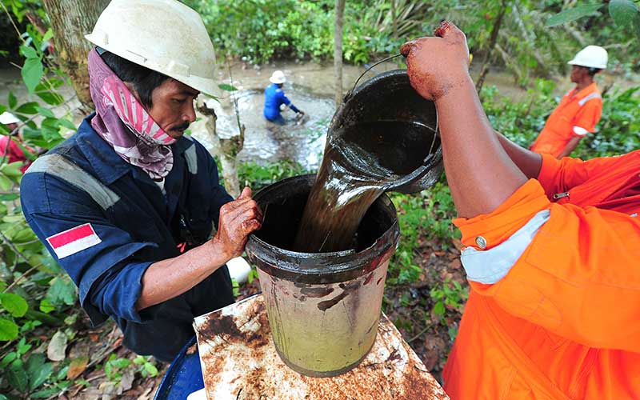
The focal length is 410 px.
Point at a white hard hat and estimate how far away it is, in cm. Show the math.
Location: (591, 58)
Edges: (569, 62), (608, 56)
Size in pixels = √((608 − 569)² + (62 − 56)²) = 39 px
Physical size ≈ 26.2 cm
Distance = focal length × physical size / size in pixels = 410 × 26.2 / 39 = 275.4 cm
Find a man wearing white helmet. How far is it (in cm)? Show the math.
Location: (574, 106)
Edges: (553, 155), (602, 47)
Size in pixels = √((602 − 553)² + (155 − 47)²) = 119 px
Physical size ≈ 76.7 cm
Distance = focal length × physical size / size in pixels = 410 × 76.7 / 119 = 264.3 cm
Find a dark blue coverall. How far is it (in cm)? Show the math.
Location: (129, 232)
Edges: (62, 143), (191, 335)
Size in pixels = √((191 − 62)² + (335 − 143)²) = 231 px
Physical size ≈ 61.3 cm
Distance = focal length × physical size / size in pixels = 410 × 61.3 / 231 = 108.8 cm
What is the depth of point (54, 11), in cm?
142.0
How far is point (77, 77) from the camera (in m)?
1.541
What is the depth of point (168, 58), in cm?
101.3
